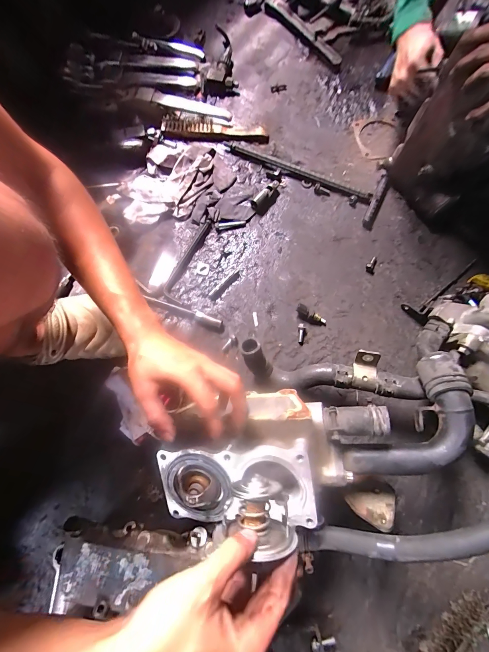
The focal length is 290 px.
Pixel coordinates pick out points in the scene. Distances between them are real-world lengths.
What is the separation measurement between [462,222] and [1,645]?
850mm

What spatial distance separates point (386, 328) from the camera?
1.742 ft

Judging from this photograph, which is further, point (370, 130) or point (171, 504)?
point (370, 130)

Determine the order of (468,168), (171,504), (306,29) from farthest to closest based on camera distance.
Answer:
(306,29), (468,168), (171,504)

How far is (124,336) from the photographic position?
1.040 ft

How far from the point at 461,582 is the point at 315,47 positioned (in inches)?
43.65

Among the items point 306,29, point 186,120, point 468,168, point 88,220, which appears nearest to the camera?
point 88,220

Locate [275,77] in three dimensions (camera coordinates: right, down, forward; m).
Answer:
(0.073, -0.590, 0.677)

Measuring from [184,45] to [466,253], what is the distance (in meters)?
0.774

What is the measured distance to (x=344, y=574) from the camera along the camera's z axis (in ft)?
1.427

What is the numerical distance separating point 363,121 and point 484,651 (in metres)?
0.976

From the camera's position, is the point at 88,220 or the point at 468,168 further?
the point at 468,168

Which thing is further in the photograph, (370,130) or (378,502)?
(370,130)

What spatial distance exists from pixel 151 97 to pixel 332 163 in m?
0.420

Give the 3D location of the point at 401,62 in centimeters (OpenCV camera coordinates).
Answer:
(29.6, -49.6, 53.8)

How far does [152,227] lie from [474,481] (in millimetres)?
725

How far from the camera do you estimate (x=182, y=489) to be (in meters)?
0.345

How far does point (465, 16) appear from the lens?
2.228ft

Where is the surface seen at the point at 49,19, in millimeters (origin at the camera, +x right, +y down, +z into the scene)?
(-451, -708, 660)

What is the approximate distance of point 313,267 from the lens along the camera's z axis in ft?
1.813

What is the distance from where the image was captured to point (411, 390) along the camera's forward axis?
41.1 cm

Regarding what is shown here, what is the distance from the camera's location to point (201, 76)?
25.91 inches

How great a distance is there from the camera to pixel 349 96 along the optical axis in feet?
2.323
